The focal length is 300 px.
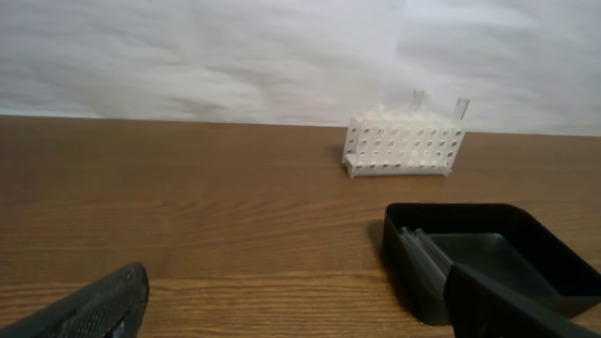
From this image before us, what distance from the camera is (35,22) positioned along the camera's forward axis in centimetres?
49.5

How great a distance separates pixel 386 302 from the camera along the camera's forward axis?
0.955 feet

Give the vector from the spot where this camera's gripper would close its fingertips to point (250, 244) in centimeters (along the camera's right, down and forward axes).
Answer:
(-5.0, 4.8, 24.4)

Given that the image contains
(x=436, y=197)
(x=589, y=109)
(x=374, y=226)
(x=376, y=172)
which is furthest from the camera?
(x=589, y=109)

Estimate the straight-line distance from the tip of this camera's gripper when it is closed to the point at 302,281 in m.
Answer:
0.221

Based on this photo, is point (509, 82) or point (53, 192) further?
point (509, 82)

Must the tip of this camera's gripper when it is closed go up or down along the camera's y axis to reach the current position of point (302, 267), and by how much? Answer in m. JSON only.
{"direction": "down", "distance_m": 0.067}

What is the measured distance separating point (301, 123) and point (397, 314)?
0.439 metres

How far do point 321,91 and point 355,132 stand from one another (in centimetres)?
18.2

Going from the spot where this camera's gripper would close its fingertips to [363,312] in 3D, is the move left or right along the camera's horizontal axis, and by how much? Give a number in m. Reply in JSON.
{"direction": "right", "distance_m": 0.064}

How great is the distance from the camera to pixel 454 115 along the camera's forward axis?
676 mm

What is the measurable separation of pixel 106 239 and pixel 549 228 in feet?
1.851

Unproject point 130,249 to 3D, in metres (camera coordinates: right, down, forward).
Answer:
(-0.174, 0.084, 0.319)

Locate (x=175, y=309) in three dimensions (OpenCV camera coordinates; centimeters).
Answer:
(-10.6, 12.3, 26.7)

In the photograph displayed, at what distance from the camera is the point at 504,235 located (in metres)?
0.380

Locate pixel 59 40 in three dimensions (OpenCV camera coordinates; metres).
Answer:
(-0.401, -0.220, 0.513)

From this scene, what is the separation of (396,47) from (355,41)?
0.084 metres

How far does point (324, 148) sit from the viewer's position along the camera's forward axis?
56.0cm

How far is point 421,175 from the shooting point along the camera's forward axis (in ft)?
1.673

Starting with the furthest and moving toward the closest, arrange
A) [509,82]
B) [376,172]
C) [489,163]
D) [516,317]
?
[509,82] → [489,163] → [376,172] → [516,317]

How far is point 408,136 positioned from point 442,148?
68 millimetres

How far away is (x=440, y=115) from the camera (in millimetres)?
493

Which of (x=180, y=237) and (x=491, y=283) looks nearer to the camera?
(x=491, y=283)

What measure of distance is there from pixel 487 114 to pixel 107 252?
0.761m

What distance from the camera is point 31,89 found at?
0.550 metres

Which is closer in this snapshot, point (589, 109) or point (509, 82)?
point (509, 82)

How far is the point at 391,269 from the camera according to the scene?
32.7cm
